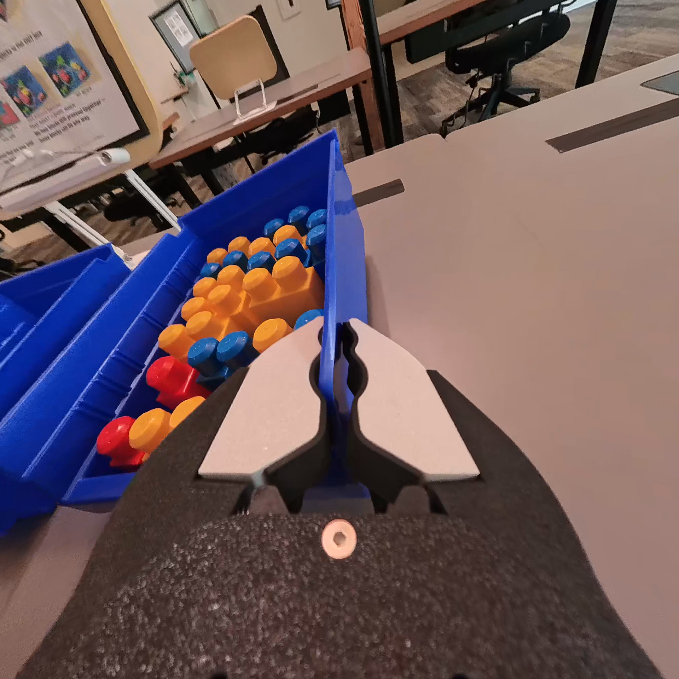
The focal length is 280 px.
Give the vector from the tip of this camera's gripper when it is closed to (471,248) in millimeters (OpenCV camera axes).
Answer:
(141, -88, 160)

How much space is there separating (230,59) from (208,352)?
1720mm

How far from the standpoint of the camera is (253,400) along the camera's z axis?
82mm

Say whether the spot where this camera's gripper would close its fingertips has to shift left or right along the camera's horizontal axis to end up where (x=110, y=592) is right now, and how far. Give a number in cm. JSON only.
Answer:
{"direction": "left", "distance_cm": 3.7}

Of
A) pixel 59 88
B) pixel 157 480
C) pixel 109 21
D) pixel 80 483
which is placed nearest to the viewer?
pixel 157 480

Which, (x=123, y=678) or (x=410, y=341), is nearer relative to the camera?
(x=123, y=678)

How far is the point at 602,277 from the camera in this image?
0.24 metres

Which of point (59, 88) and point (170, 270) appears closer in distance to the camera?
point (170, 270)

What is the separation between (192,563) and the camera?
4.6 cm

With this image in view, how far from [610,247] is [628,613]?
0.27 metres

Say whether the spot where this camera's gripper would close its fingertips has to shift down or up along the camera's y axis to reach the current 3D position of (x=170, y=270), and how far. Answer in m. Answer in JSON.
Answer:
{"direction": "up", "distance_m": 0.065}

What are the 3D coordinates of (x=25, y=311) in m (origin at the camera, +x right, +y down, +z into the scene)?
(-0.458, -0.040, 0.415)

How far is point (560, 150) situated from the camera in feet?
1.24

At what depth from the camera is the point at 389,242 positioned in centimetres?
35.2

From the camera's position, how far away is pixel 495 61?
163.8cm

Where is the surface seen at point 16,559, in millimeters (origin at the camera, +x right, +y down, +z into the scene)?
(-267, 182, 236)

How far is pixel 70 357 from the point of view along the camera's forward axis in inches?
8.02

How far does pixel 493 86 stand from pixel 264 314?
2.52 metres

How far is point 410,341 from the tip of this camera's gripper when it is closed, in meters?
0.12

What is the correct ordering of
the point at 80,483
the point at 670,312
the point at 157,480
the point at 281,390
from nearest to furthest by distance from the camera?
the point at 157,480, the point at 281,390, the point at 80,483, the point at 670,312

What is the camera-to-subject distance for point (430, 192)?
1.303 feet

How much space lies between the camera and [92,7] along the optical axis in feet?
0.95

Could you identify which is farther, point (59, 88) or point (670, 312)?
point (59, 88)

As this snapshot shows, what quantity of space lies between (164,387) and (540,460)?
0.842ft

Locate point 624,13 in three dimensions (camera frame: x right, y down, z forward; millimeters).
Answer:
(2642, -3030, 2646)

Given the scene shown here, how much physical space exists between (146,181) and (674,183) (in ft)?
7.44

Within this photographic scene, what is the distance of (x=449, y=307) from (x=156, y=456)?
0.25 m
